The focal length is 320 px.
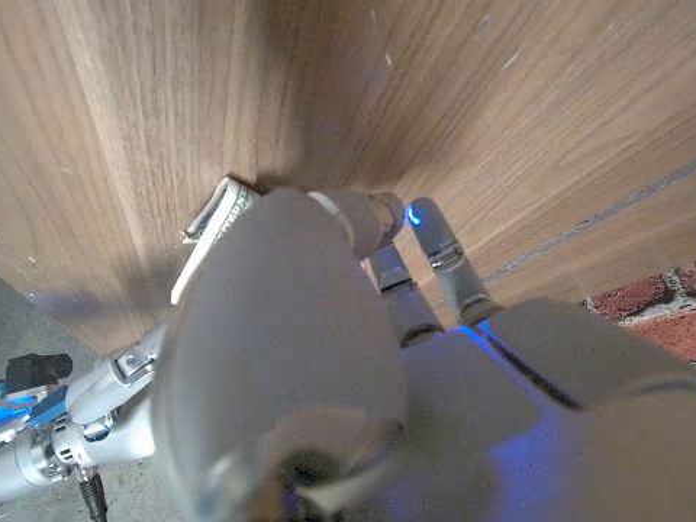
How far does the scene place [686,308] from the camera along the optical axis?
1.547 ft

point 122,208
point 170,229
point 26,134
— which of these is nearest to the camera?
point 26,134

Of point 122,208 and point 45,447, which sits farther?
point 45,447

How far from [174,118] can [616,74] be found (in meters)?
0.204

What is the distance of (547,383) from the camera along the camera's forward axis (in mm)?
62

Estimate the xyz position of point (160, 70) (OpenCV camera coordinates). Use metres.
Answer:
(-0.073, -0.068, 0.119)

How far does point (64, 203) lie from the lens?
0.169 meters

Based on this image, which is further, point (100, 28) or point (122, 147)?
point (122, 147)

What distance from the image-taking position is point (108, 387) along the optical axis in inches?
8.03

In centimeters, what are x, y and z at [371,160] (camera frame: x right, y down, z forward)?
(1.2, -5.2, 18.7)

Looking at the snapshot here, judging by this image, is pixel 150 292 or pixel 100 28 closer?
pixel 100 28

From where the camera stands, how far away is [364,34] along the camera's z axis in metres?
0.125

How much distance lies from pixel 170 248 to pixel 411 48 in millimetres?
198

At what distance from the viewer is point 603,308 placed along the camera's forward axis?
553 mm

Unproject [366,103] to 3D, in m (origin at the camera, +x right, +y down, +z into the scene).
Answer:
(0.007, -0.066, 0.153)

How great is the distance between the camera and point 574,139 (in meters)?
0.206

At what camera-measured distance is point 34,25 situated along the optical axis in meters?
0.097

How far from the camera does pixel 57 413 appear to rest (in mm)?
228

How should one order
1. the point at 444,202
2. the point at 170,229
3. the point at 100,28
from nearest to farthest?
1. the point at 100,28
2. the point at 170,229
3. the point at 444,202

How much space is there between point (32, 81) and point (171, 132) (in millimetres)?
51

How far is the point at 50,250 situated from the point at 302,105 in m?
0.208

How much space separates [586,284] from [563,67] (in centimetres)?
42.7

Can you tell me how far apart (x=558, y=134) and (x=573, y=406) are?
184 mm
